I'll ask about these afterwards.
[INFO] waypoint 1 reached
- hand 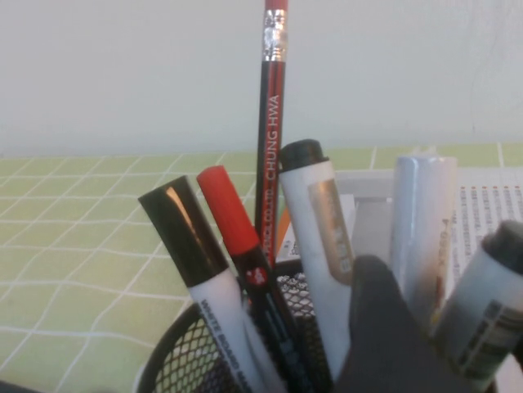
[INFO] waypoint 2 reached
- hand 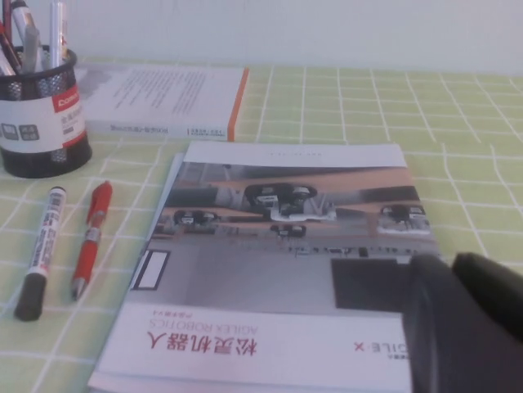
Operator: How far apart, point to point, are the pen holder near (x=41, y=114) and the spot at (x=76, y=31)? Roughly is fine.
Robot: 38cm.
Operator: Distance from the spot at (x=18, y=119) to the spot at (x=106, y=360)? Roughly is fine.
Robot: 26cm.
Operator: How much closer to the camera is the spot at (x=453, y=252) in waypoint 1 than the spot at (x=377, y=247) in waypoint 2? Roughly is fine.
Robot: 8cm.
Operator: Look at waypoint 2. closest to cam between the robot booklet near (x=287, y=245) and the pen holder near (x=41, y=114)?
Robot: The robot booklet.
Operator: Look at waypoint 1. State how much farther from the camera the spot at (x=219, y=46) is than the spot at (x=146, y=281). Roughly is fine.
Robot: 11cm.
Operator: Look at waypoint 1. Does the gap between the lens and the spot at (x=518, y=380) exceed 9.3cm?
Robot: Yep.
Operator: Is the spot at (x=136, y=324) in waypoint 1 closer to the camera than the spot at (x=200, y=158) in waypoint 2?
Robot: Yep.
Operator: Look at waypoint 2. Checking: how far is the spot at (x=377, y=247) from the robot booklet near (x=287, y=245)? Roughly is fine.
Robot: 7cm.
